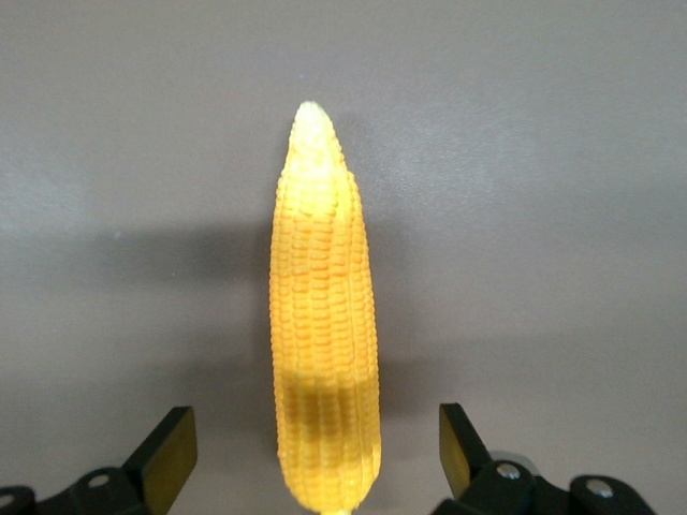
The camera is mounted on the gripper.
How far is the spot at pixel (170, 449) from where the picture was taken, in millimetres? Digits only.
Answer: 127
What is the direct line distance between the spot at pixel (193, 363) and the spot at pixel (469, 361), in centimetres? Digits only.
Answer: 15
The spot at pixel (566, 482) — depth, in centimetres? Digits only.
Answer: 23
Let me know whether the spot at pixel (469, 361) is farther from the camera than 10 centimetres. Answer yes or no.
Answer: Yes.
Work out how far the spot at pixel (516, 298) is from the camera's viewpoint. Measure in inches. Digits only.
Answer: 8
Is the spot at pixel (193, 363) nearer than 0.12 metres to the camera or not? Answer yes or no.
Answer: No.
